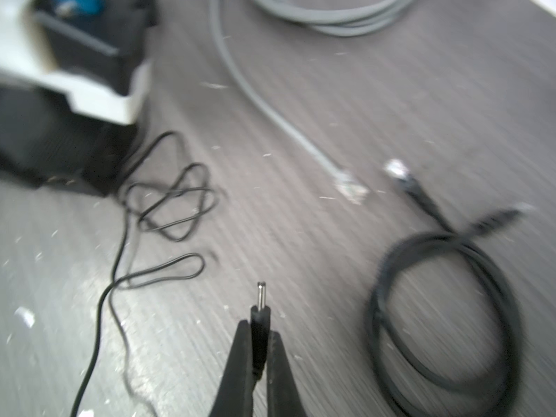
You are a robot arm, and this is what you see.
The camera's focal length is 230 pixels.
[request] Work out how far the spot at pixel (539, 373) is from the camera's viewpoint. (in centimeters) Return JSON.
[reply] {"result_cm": 15.0}
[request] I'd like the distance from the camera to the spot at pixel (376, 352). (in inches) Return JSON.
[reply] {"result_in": 5.7}
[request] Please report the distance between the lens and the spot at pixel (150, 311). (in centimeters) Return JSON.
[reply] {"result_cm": 15.4}
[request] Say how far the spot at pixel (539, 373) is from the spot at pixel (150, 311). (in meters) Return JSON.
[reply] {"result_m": 0.250}
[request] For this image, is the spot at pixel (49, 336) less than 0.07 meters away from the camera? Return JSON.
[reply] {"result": false}
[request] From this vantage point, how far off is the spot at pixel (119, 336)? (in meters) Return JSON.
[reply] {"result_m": 0.148}
